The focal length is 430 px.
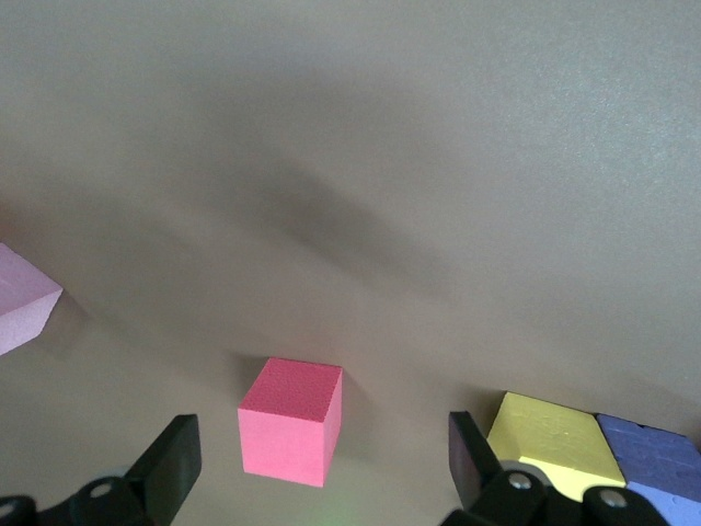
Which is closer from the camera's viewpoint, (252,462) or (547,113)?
(547,113)

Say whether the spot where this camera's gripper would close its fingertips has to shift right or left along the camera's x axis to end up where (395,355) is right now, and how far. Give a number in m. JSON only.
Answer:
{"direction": "right", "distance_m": 0.041}

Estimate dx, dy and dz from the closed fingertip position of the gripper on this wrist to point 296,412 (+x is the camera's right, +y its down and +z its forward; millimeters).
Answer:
(-25, 34, 105)

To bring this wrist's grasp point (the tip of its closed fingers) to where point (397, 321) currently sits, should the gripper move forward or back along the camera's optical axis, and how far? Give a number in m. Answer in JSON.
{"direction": "forward", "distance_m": 0.129}

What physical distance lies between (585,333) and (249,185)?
0.24 m

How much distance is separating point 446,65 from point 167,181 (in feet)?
0.65

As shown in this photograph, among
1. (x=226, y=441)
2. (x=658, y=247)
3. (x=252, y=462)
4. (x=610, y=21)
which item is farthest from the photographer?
(x=226, y=441)

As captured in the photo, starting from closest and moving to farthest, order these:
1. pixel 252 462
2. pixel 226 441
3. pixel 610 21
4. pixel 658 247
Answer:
1. pixel 610 21
2. pixel 658 247
3. pixel 252 462
4. pixel 226 441

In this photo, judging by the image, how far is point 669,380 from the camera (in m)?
0.27

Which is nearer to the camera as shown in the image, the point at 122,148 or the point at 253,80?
the point at 253,80

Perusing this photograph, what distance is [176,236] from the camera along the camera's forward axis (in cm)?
30.6

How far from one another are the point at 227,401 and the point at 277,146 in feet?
0.69

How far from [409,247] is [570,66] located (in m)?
0.13

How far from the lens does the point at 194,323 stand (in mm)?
329

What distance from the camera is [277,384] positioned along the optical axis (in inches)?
11.61

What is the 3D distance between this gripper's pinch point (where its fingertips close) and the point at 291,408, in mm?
117

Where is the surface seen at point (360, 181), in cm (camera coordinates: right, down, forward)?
(0.5, -5.2, 26.6)

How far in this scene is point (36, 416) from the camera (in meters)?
0.40

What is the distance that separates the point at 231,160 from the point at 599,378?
0.28 meters

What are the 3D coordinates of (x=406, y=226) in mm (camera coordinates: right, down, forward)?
(34, -24, 269)

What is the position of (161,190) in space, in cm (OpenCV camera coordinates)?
(-13.4, -5.2, 29.6)

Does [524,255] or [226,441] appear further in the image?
[226,441]

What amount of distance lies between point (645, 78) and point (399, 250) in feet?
0.53

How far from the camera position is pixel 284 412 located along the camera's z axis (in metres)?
0.27

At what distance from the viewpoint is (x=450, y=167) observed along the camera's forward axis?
0.828 feet

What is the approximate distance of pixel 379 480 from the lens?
13.57 inches

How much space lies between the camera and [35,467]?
1.410ft
